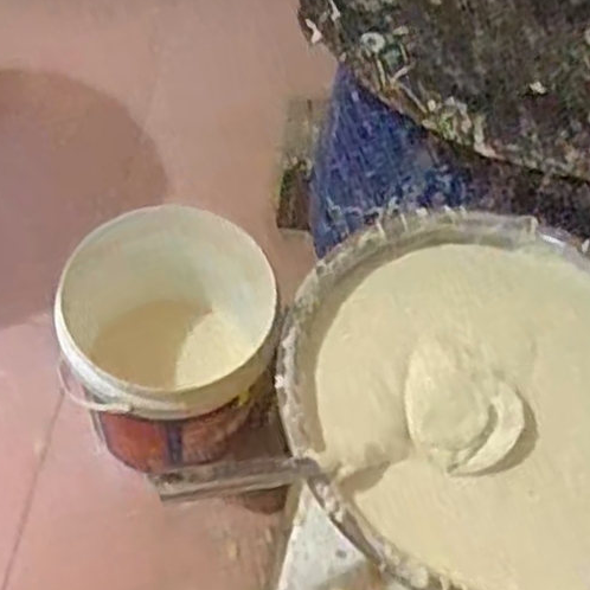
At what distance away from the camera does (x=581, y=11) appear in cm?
95.4

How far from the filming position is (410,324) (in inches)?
34.62

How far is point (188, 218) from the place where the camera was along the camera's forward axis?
54.89 inches

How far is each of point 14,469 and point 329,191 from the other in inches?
27.33

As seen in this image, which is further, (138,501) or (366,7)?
(138,501)

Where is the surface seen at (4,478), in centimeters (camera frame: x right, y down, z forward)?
(-46.2, 28.9, 145.7)

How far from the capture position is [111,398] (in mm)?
1212

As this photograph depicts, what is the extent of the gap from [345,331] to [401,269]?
0.104 m

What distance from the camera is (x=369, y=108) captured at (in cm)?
107.3

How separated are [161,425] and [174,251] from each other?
292 mm

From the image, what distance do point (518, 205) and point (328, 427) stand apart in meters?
0.320

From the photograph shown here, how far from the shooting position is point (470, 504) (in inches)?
32.30

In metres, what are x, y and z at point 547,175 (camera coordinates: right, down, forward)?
(0.254, -0.121, 0.931)

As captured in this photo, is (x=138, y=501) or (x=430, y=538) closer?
(x=430, y=538)

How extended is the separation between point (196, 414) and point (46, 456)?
1.134 ft

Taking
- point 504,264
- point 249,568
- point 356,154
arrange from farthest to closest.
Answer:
point 249,568, point 356,154, point 504,264

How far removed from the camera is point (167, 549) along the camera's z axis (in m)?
1.403

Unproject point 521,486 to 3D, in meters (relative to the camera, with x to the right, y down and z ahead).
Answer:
(0.195, 0.163, 0.828)

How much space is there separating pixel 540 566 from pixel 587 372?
0.602 ft

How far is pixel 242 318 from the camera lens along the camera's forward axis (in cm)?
148.7

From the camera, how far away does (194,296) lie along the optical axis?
1.476 m

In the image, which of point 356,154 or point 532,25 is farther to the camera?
point 356,154

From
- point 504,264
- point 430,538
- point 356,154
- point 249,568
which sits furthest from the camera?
point 249,568
